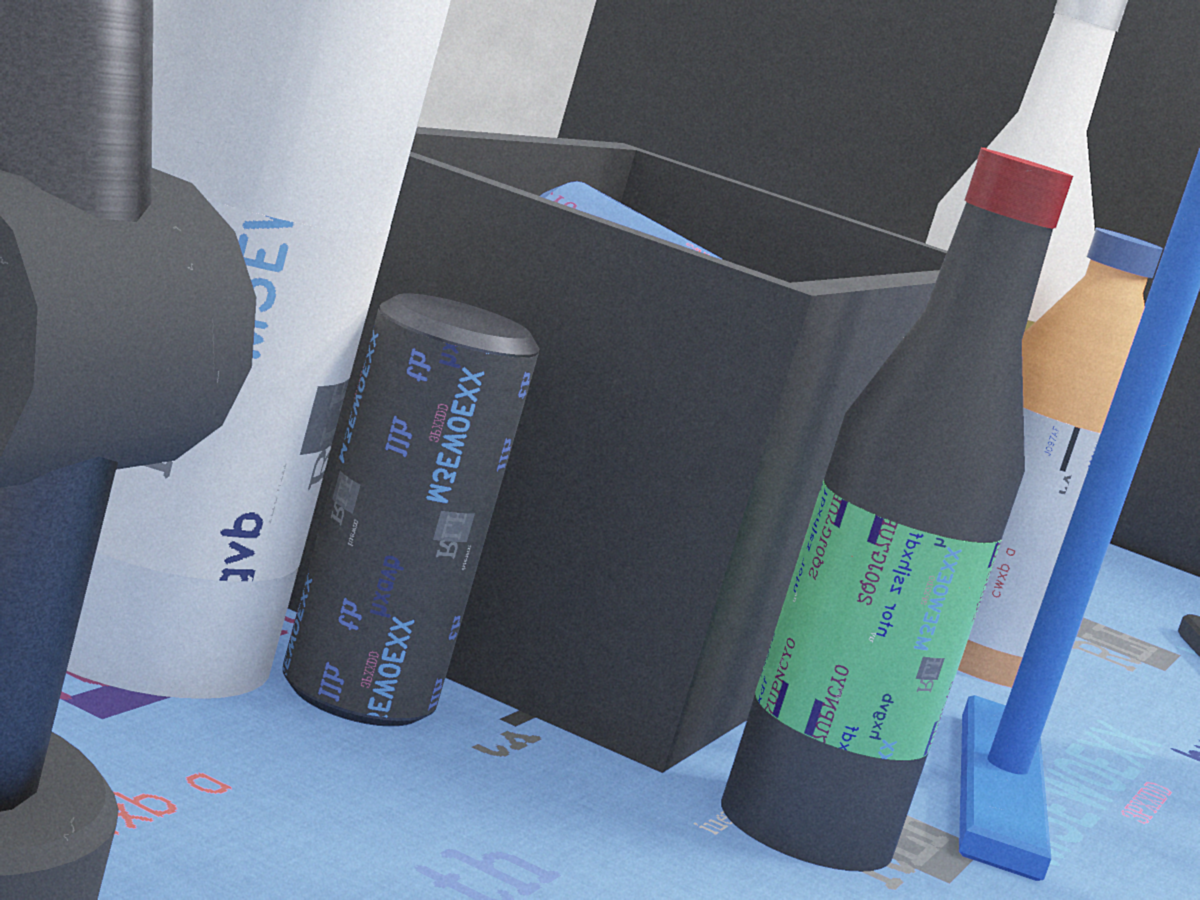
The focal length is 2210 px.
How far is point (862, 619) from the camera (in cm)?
69.4
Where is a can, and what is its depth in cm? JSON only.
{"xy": [408, 509], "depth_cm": 69.6}
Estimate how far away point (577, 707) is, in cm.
75.9
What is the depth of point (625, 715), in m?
0.752
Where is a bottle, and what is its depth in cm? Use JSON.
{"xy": [900, 547], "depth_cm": 68.7}
